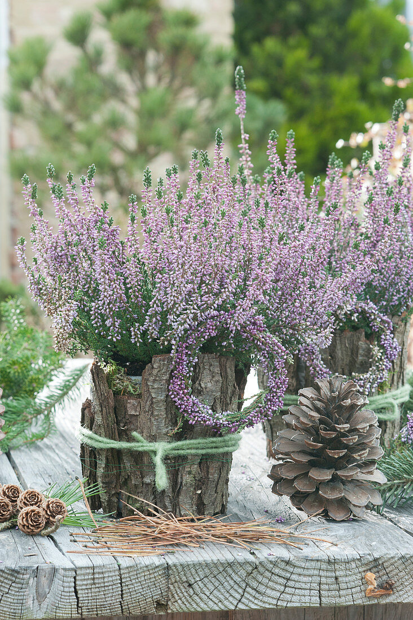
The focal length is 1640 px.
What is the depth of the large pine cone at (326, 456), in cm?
132.9
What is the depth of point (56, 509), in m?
1.302
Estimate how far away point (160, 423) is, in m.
1.323
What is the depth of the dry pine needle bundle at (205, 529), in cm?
128.8
